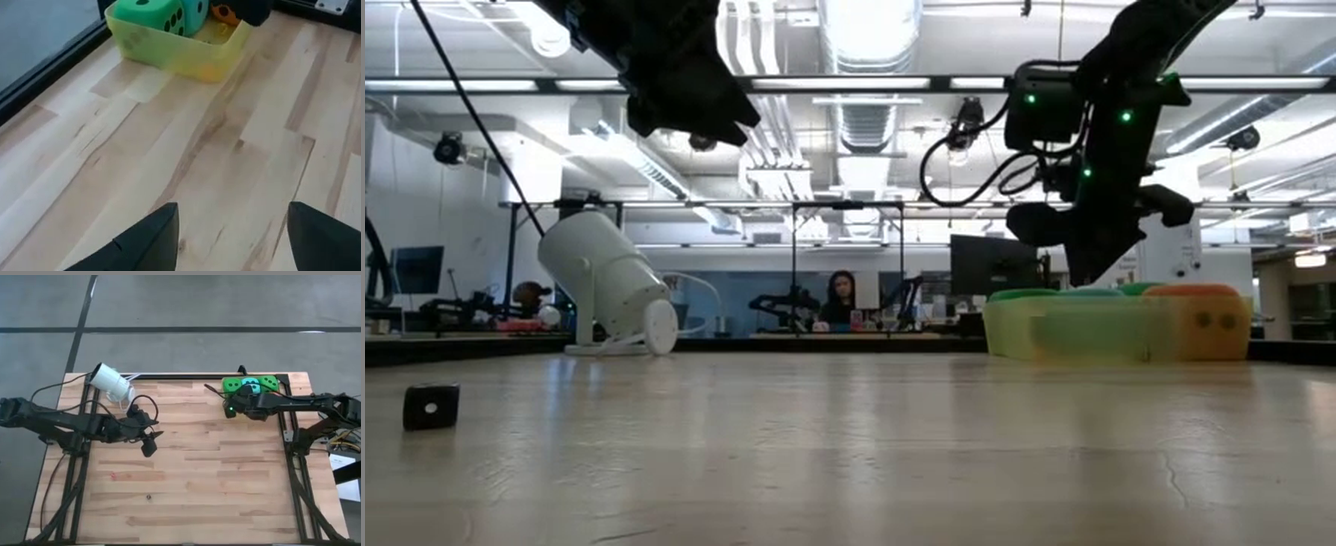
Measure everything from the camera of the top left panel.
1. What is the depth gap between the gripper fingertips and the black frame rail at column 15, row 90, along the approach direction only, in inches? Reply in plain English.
Only counting the approach direction, the black frame rail at column 15, row 90 is forward of the fingertip plane by 12.1 in.
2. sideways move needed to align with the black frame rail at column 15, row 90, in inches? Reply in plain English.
In the left-right direction, the black frame rail at column 15, row 90 is displaced from the claw by 10.3 in to the left.
